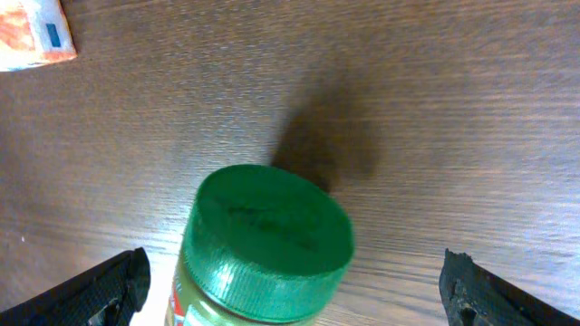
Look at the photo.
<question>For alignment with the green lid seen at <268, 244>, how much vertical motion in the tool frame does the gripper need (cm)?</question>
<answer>up 0.6 cm</answer>
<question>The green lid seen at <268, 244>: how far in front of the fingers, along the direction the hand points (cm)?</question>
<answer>0.5 cm</answer>
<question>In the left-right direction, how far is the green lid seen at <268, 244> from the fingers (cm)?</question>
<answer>left 0.6 cm</answer>
